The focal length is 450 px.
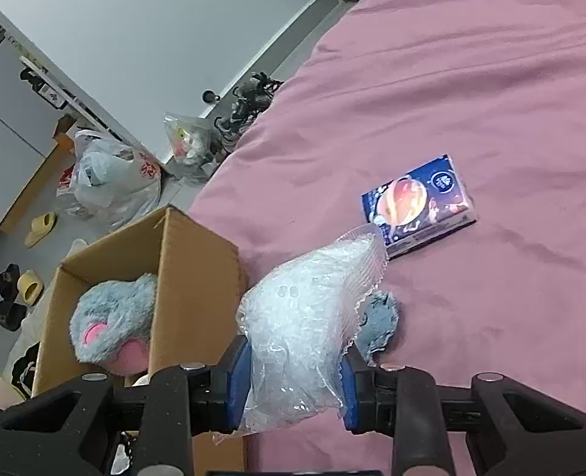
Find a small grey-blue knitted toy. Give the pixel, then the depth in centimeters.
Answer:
(379,321), 26.5 centimeters

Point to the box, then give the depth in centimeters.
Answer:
(197, 281), 30.0 centimeters

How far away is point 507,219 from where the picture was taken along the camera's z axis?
10.31 inches

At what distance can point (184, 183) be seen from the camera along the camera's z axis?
1370mm

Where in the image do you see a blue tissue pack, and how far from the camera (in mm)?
(418, 205), 285 mm

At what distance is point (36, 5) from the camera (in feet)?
3.101

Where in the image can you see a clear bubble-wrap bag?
(306, 318)

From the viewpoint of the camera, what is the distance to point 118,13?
1.098 m

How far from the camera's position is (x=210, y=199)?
44.3cm

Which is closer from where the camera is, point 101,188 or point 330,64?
point 330,64

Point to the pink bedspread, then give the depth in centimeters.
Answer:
(555, 111), 27.6 centimeters

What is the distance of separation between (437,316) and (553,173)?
4.75 inches

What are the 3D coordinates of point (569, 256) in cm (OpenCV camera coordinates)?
(15.7, 1.1, 22.3)

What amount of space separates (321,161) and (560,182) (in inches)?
7.93

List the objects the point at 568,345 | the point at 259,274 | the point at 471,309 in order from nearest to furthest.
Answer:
the point at 568,345
the point at 471,309
the point at 259,274

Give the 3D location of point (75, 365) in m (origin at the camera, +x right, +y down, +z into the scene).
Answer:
(-0.185, 0.109, 0.345)

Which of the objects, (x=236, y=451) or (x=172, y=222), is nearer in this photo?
(x=236, y=451)

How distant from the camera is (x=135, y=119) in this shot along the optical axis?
1.260m

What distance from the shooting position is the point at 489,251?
10.18 inches

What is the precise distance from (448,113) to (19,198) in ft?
7.822

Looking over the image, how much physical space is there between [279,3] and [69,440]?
1564 mm

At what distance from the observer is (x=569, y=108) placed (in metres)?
0.269
